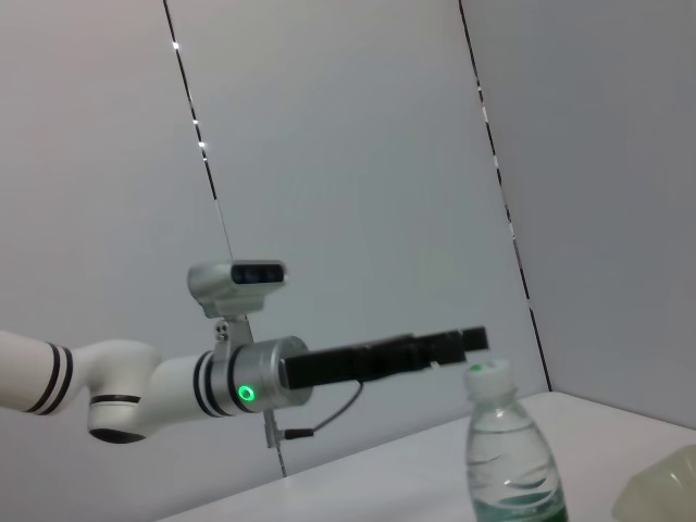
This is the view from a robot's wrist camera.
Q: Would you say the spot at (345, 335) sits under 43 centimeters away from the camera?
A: No.
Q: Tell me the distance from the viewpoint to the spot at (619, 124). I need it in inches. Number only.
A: 27.4
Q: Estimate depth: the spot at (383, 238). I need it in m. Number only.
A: 0.923
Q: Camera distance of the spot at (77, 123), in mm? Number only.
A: 829
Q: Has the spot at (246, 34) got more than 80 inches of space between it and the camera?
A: No.
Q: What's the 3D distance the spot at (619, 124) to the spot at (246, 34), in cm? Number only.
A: 48.4
